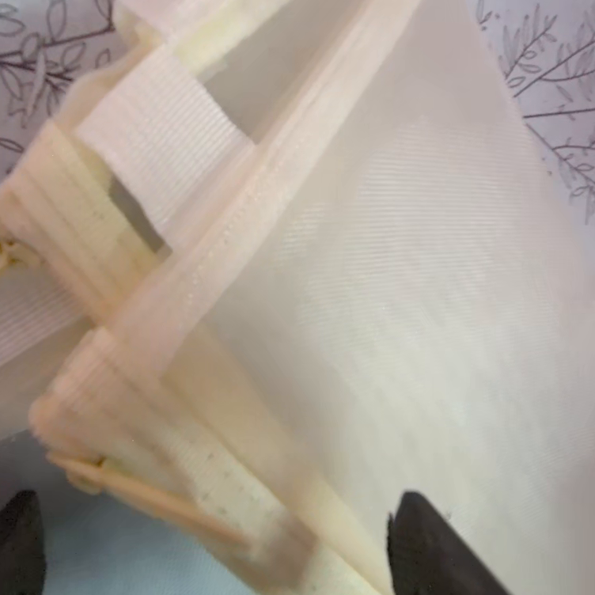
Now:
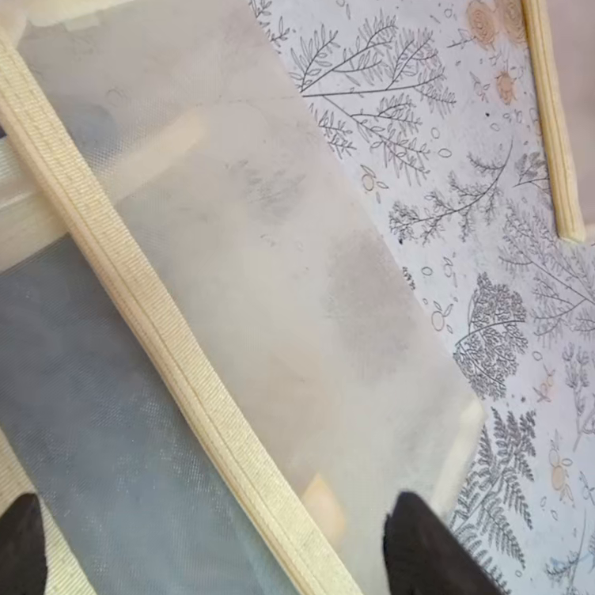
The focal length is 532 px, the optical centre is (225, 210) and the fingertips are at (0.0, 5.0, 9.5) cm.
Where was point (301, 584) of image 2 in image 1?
out of view
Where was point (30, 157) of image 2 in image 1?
[71, 272]
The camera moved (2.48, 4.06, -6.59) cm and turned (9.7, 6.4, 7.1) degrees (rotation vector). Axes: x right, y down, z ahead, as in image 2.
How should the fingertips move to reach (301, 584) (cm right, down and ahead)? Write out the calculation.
Same point in image 1: out of view, so can't triangulate
Depth ~ 16.9 cm
Right of the camera ~ 2.4 cm
Down from the camera ~ 11.1 cm
From the fingertips = (right, down, depth) - fingertips = (2.4, 11.1, 16.9) - (0.0, 5.0, 9.5) = (2.4, 6.1, 7.4) cm
Between the fingers? no
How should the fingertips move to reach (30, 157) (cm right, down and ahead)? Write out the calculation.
Same point in image 1: (71, 272)
Lens distortion: small
Without the rotation = (71, 272) rotated by (-9.7, -6.4, -7.1) degrees = (12, 395)
Disparity in y = 395 - 157 = 238 px
Pixels from centre = 395 - 210 = 185 px
Depth = (focal length * move down - pixels from centre * move ahead) / disparity = (532 * 4.06 - 185 * (-6.59)) / 238 = (2159.92 - (-1219.15)) / 238 = 3379.07 / 238 = 14.2 cm
Right of the camera = (x - centre x) * depth / focal length = (30 - 225) * 14.2 / 532 = -5.2 cm
Down from the camera = (y - centre y) * depth / focal length = (157 - 210) * 14.2 / 532 = -1.4 cm
From the fingertips = (right, down, depth) - fingertips = (-5.2, -1.4, 14.2) - (0.0, 5.0, 9.5) = (-5.2, -6.4, 4.7) cm
Between the fingers? no
